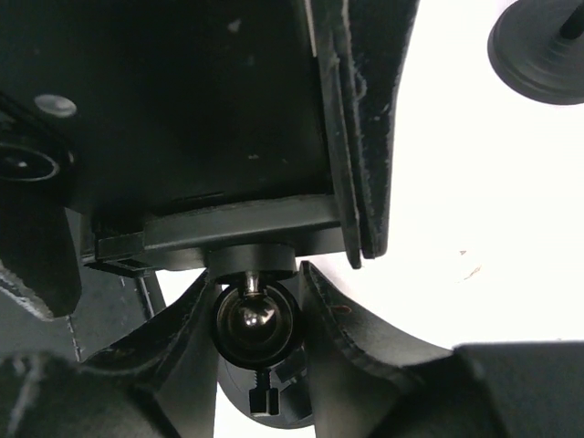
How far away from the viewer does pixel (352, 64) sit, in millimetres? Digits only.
66
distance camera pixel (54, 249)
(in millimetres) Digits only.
96
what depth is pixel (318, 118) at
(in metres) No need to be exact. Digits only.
0.08
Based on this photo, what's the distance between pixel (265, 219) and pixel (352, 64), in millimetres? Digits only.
54
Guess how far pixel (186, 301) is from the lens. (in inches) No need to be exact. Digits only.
4
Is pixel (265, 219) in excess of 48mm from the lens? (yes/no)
yes
